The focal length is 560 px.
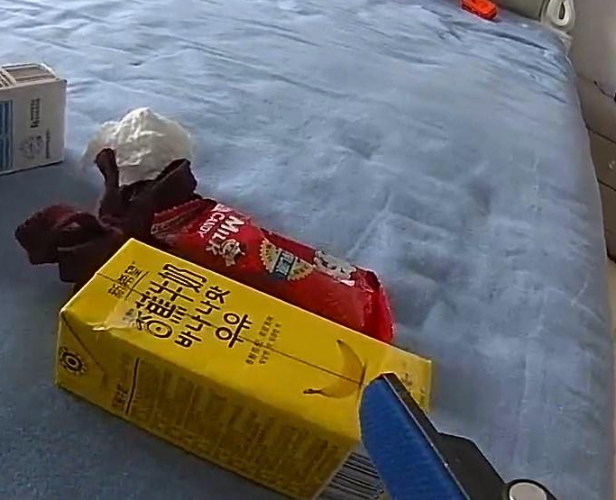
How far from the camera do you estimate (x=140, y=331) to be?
15.9 centimetres

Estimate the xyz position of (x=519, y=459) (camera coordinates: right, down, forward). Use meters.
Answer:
(0.097, 0.088, 0.217)

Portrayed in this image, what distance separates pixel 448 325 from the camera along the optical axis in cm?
27.7

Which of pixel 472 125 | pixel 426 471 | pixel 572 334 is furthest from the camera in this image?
pixel 472 125

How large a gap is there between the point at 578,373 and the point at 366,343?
6.60 inches

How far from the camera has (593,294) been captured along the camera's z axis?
0.363 meters

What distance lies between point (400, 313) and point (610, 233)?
1612 millimetres

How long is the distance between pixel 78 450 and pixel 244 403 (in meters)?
0.057

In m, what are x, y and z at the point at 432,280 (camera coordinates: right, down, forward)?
(0.070, 0.017, 0.305)

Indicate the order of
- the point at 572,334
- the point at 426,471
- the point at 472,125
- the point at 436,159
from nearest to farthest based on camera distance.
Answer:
the point at 426,471, the point at 572,334, the point at 436,159, the point at 472,125

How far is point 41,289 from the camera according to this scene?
0.208 m

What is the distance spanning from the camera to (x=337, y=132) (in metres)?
0.438

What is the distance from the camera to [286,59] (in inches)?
22.44

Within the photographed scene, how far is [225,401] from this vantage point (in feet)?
0.510

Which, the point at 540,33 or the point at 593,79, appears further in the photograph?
the point at 593,79

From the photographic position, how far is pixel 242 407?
0.155 meters

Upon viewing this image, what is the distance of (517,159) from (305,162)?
25.2cm

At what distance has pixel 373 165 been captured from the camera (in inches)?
15.95

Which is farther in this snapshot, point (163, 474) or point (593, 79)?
point (593, 79)

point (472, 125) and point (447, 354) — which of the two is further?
point (472, 125)

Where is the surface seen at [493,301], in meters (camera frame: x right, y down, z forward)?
(0.110, 0.029, 0.310)

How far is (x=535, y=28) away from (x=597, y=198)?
1.168m

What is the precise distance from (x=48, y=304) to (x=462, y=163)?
364mm
